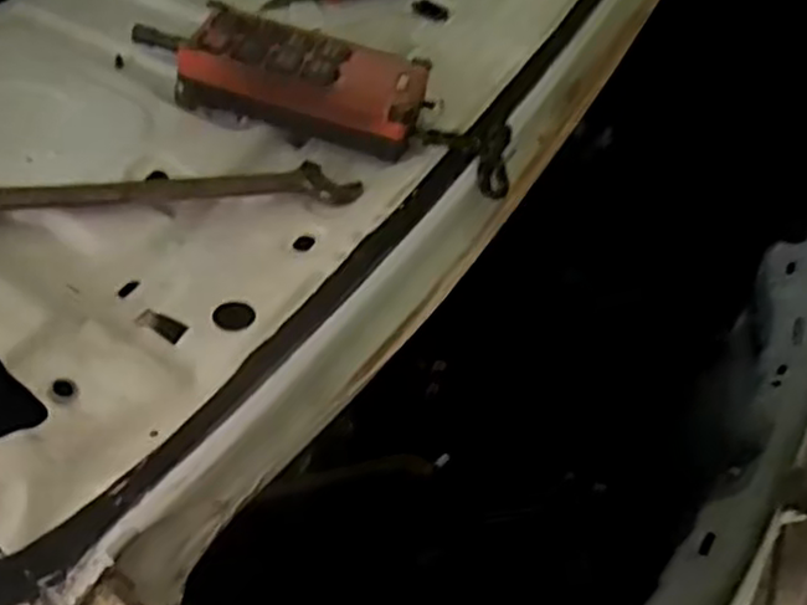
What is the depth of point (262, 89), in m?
0.565
